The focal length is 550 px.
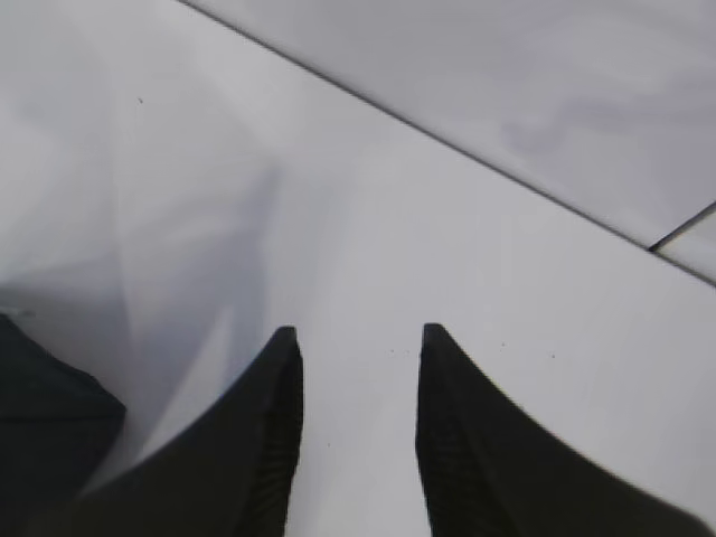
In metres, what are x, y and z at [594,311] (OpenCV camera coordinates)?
(0.110, 0.030, 0.258)

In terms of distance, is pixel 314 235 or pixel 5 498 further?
pixel 314 235

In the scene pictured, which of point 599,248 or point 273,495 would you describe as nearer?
point 273,495

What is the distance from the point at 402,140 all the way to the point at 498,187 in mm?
57

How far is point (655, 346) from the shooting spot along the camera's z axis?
0.824 ft

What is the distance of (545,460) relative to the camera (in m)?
0.07

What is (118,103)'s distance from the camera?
1.108ft

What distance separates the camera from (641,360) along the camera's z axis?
25.1cm

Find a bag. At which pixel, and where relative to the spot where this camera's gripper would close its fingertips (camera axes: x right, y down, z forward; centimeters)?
(50, 431), offset (-13.1, 5.3, 11.6)

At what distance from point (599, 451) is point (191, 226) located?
0.23 metres

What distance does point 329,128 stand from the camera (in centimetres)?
30.4

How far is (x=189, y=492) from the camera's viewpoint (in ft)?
0.21

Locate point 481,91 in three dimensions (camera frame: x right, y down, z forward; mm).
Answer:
(62, -81, 284)

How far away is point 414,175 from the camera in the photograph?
28.9 centimetres

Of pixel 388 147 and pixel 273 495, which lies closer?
pixel 273 495

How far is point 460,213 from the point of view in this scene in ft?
0.92

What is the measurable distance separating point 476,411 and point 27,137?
0.36 meters

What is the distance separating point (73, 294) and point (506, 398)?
293mm
